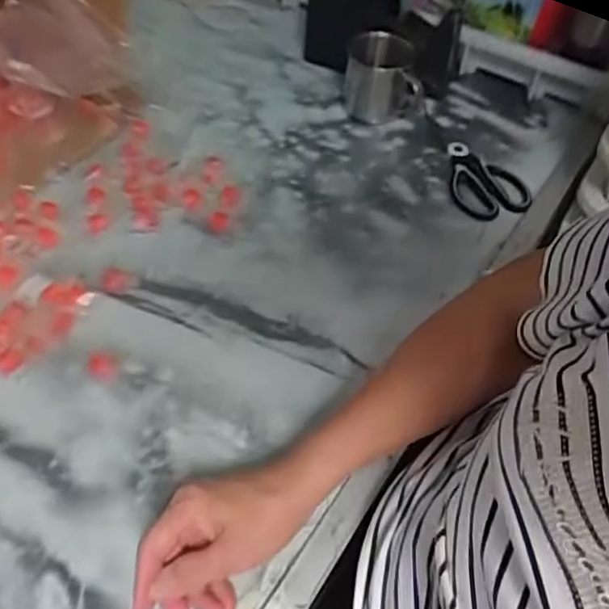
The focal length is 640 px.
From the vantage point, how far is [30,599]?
0.434m

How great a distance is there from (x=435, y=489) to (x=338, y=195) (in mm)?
377

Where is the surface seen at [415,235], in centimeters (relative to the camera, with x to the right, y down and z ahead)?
(11.8, -7.3, 68.2)

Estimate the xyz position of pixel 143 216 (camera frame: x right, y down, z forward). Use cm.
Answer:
(-16.8, -9.2, 67.3)

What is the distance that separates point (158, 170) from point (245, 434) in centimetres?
34.2

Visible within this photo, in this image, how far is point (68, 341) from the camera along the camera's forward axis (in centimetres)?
56.3

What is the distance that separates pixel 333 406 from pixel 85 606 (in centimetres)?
23.0

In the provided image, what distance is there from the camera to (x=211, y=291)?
2.028 feet

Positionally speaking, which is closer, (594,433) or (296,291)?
(594,433)

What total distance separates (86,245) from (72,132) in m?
0.178

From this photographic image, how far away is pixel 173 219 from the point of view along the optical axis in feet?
2.219

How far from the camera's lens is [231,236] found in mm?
682

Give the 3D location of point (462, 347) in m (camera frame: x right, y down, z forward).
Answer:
(0.110, 0.030, 0.450)

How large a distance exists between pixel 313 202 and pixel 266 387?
9.75 inches

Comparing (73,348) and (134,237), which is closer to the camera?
(73,348)

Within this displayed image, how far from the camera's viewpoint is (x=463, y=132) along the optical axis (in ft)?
2.611

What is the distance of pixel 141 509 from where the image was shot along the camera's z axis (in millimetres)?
479

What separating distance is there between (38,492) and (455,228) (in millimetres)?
474

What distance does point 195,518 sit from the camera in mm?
412

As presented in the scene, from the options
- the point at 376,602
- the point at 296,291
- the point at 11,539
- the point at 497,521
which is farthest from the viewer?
the point at 296,291

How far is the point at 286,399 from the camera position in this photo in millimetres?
540

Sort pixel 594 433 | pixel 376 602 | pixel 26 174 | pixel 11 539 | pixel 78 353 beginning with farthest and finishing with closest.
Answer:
pixel 26 174
pixel 78 353
pixel 11 539
pixel 376 602
pixel 594 433
